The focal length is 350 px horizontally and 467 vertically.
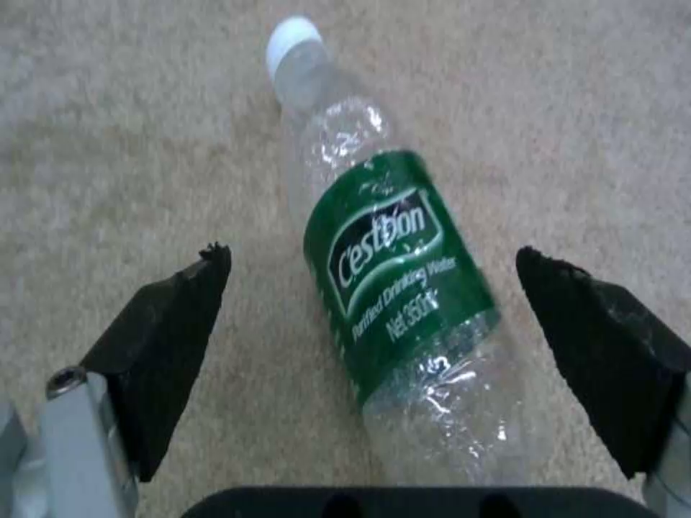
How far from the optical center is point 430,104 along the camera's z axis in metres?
0.223

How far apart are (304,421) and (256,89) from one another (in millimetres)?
138

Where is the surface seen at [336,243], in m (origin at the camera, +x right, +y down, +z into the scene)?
(-0.004, -0.005, 0.132)

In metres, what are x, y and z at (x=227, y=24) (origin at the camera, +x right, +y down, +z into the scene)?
(-0.072, -0.108, 0.212)

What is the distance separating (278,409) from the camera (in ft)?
0.467

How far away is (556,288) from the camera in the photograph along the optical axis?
0.342 ft

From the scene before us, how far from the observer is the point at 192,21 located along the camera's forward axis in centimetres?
20.8

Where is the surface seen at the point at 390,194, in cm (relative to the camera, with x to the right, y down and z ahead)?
(1.6, -1.8, 12.9)

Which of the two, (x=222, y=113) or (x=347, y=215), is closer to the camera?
(x=347, y=215)

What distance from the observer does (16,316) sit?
5.32 inches

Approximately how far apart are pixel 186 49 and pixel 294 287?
12.6 cm

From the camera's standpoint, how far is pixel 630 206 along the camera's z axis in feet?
0.747

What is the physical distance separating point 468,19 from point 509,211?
0.426ft

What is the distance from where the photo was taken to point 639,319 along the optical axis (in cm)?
8.3

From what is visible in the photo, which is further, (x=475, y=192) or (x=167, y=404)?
(x=475, y=192)

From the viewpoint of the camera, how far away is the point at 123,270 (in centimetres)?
14.9

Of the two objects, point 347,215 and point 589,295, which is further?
point 347,215

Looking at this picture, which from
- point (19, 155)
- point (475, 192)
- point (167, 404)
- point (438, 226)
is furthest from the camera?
point (475, 192)

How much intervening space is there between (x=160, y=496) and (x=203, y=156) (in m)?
0.115

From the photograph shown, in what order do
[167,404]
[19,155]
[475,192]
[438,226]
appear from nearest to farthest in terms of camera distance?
[167,404] → [438,226] → [19,155] → [475,192]

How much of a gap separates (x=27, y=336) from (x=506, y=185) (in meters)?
0.239

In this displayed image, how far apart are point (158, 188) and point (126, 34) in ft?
0.268

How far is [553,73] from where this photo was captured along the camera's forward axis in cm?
26.3
